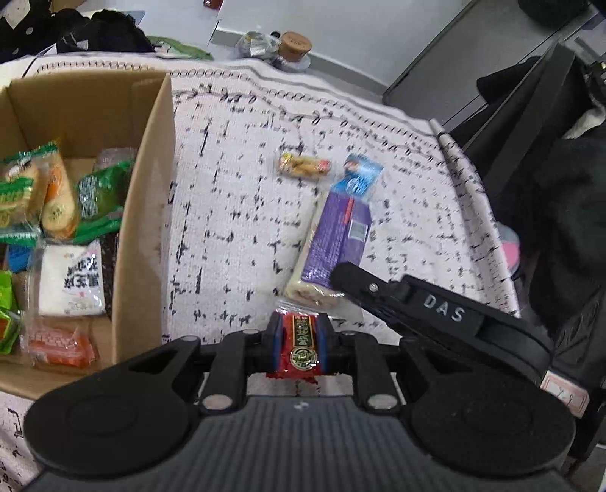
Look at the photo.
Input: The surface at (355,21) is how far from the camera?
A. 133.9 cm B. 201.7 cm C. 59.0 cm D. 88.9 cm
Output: D
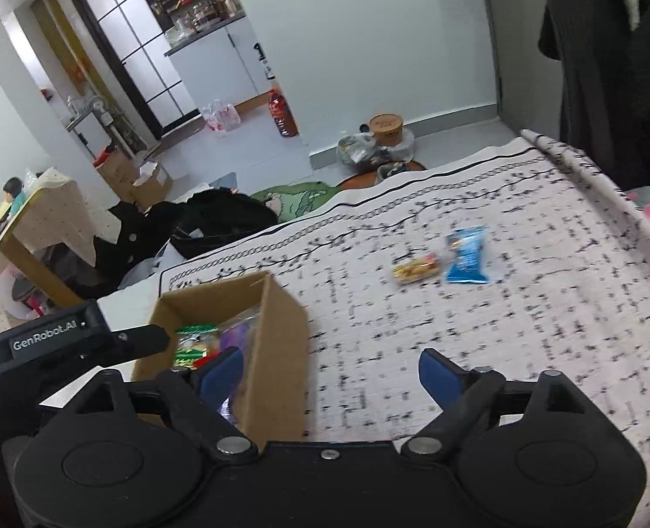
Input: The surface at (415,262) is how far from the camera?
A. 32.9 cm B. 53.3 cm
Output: A
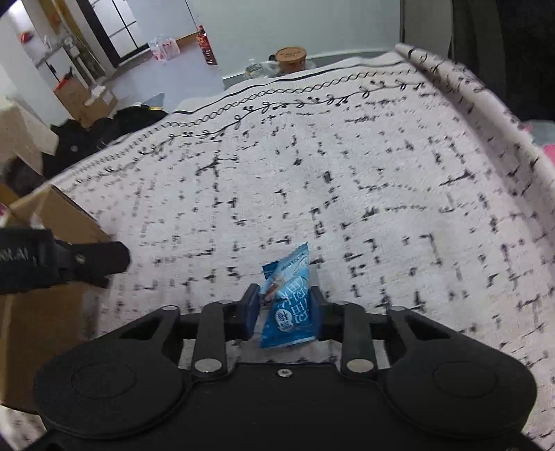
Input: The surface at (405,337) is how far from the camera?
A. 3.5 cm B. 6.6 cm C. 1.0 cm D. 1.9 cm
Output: B
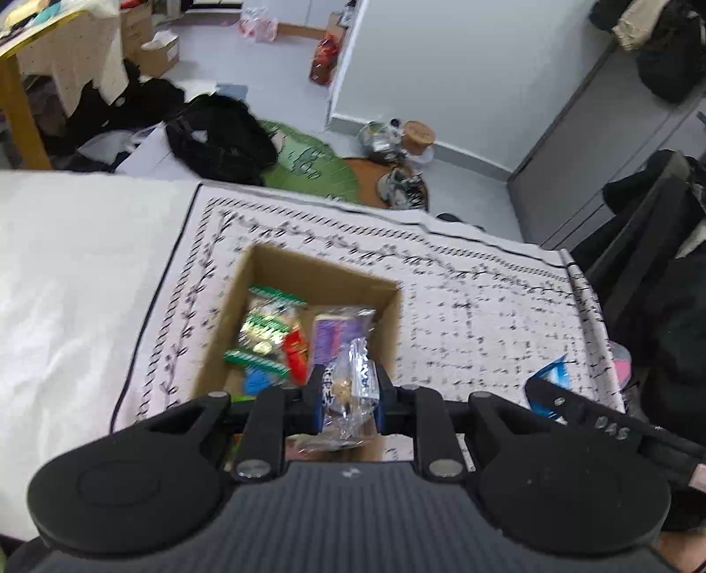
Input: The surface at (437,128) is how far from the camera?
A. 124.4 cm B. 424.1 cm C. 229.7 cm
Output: A
